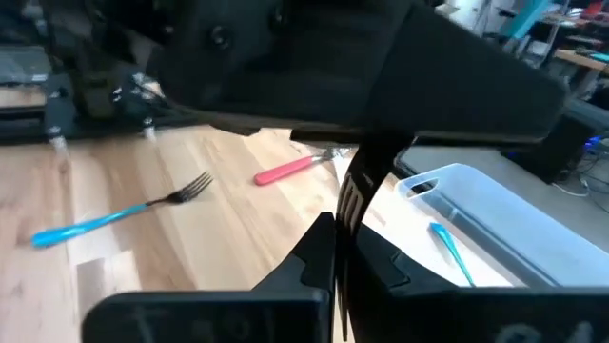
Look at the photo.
1. What's the range from the camera to point (580, 133) in cm?
223 cm.
2. What's the range from the camera to point (584, 155) in cm?
241 cm.
3. What's the range from the camera to point (301, 151) in cm?
49 cm.
4. What's the range from the camera to point (201, 86) in cm?
6 cm.
5. What's the range from the camera to point (268, 288) in cm?
6 cm.
6. What's the range from the camera to point (59, 171) in cm?
36 cm.
7. please estimate depth for point (21, 141)
(in cm)
38 cm.
8. Based on this photo, what's the distance between point (301, 151) and point (268, 288) in cm?
44 cm.
